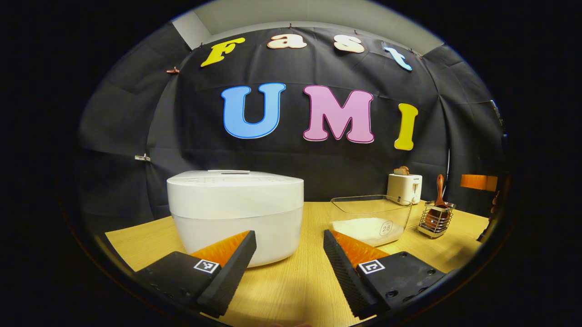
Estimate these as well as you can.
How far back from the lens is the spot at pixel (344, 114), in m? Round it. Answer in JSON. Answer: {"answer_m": 0.60}
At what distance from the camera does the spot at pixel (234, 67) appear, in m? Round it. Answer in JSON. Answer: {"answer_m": 0.59}
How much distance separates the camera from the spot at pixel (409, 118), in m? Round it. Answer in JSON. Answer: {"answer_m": 0.55}
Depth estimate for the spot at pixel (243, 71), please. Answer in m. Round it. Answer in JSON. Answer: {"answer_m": 0.60}
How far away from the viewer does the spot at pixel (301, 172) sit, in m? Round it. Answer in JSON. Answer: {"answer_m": 0.69}
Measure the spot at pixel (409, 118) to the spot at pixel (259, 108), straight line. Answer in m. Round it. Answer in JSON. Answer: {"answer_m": 0.80}
